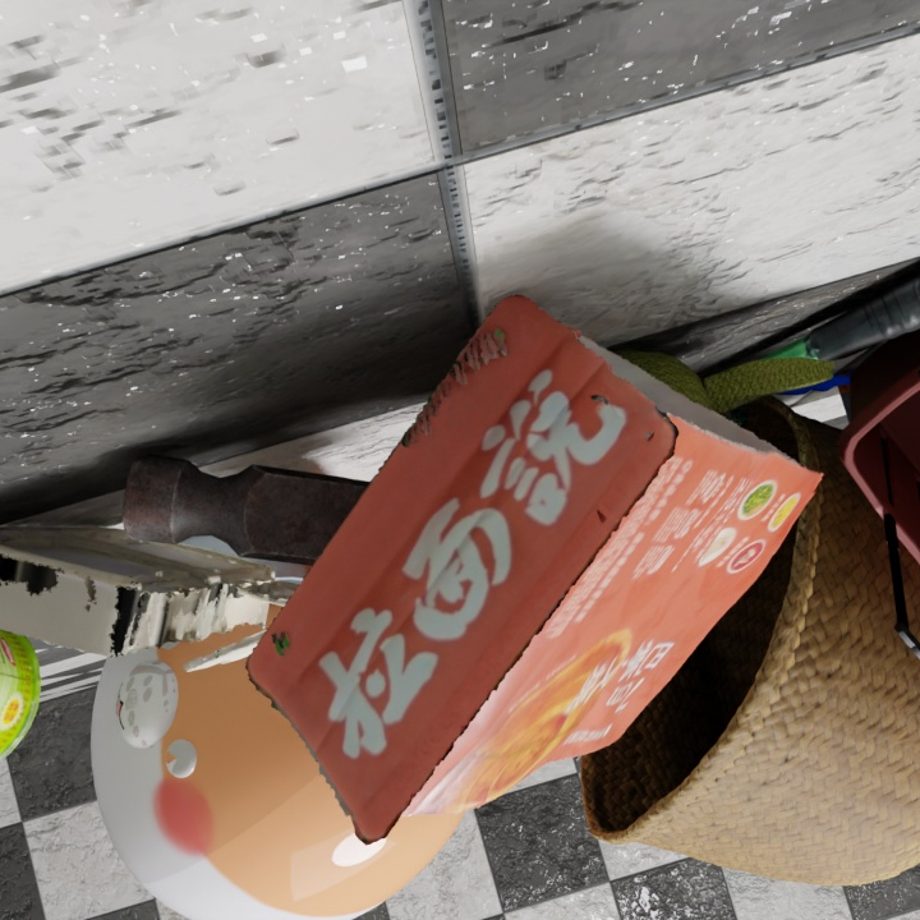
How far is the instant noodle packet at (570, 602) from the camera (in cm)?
44.4
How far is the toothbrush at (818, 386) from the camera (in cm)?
77.8
